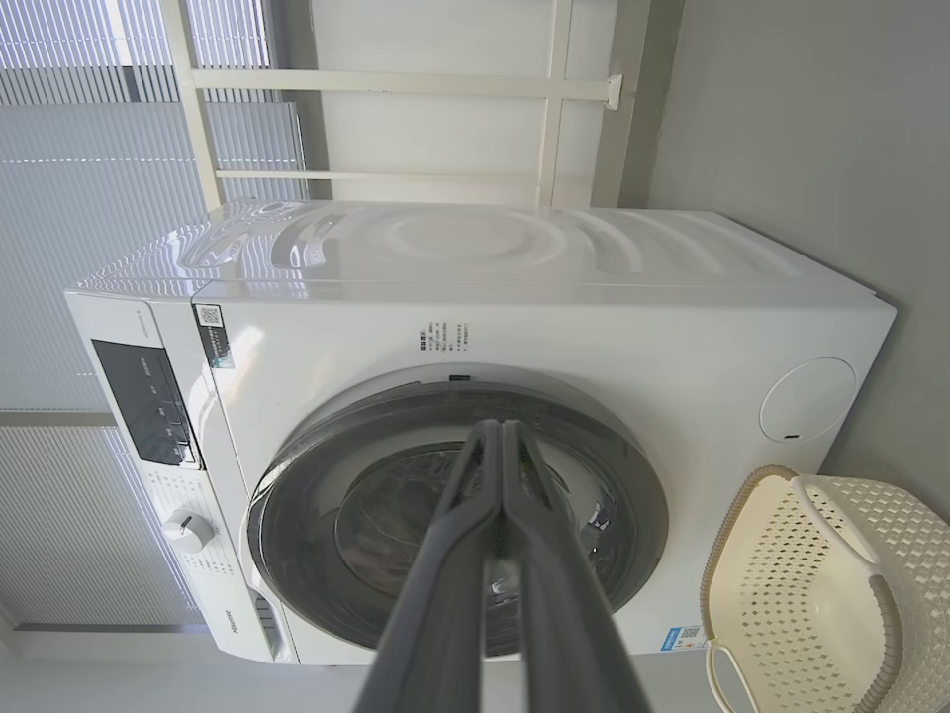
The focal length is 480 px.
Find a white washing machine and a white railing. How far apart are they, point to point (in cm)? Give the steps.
White washing machine: pixel (313, 333), depth ≈ 43.6 cm
White railing: pixel (550, 87), depth ≈ 108.8 cm
Offset across the image ≈ 66.3 cm
Depth offset = 108.8 - 43.6 = 65.2 cm
Distance = sqrt(offset across the image^2 + depth offset^2) = sqrt(66.3^2 + 65.2^2) = 93.0 cm
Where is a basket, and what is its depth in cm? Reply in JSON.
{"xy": [854, 600], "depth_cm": 54.8}
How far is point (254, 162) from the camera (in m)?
1.15
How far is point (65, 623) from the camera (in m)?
1.98
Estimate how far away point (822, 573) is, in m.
0.57
